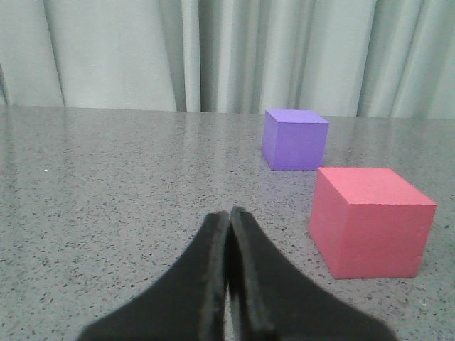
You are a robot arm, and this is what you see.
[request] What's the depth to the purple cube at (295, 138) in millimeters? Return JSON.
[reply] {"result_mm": 401}
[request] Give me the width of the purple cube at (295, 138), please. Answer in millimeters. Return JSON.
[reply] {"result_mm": 81}
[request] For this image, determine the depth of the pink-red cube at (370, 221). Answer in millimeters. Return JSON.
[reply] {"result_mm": 226}
